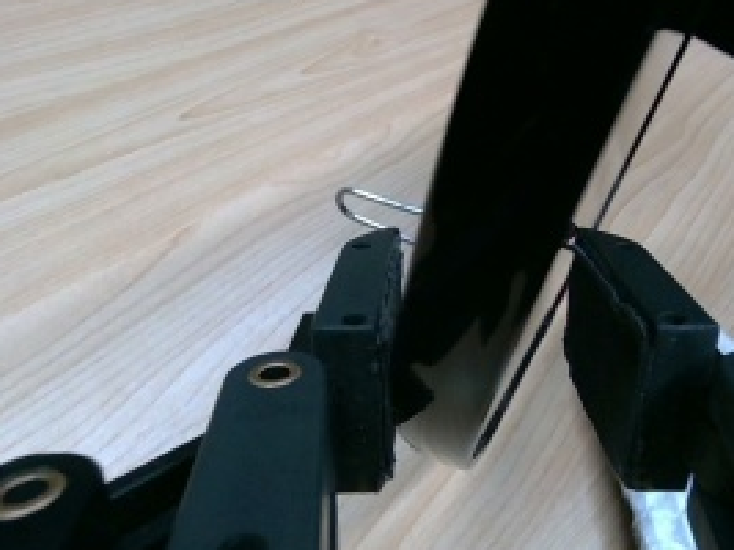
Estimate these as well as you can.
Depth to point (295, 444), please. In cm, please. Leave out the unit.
6.3
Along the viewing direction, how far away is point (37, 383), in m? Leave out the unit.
0.208
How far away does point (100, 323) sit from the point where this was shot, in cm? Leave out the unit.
22.5
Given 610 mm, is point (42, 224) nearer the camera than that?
yep
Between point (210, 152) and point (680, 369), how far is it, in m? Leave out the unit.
0.255
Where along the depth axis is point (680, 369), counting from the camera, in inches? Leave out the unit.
2.9
